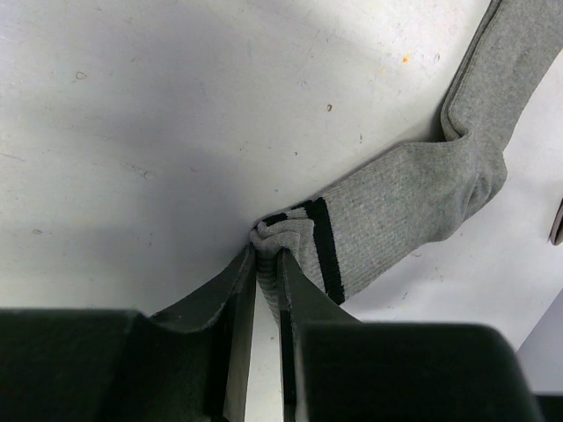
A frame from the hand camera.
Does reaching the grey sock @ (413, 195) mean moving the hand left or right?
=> Right
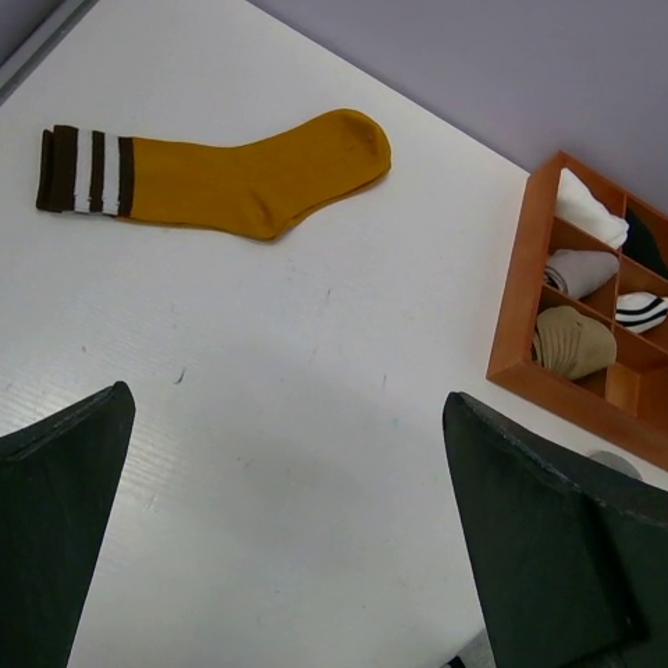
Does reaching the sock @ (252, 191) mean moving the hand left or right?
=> Left
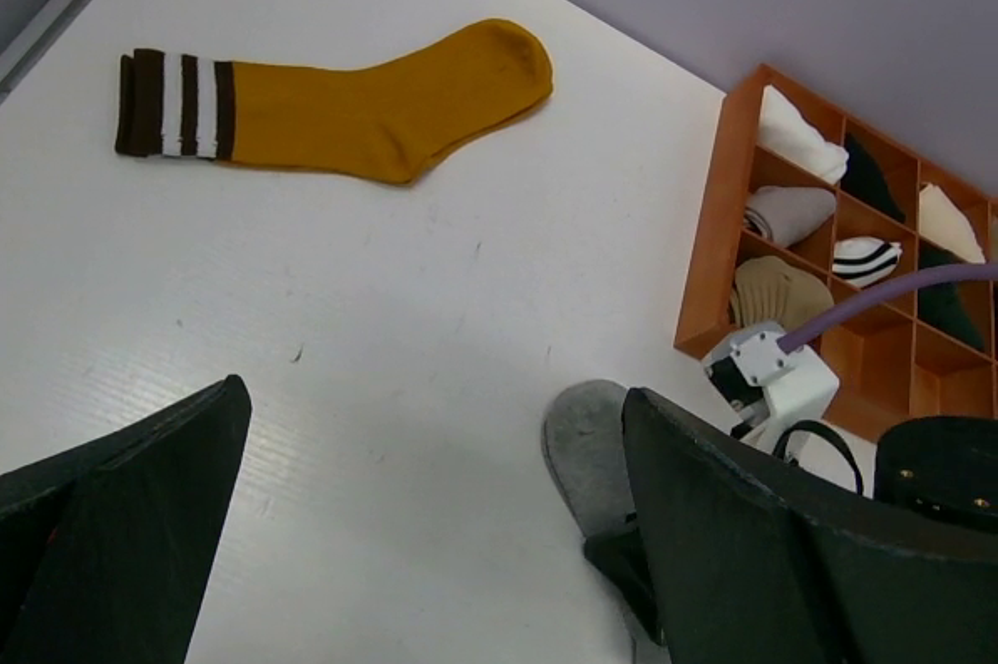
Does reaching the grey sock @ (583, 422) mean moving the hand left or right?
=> Right
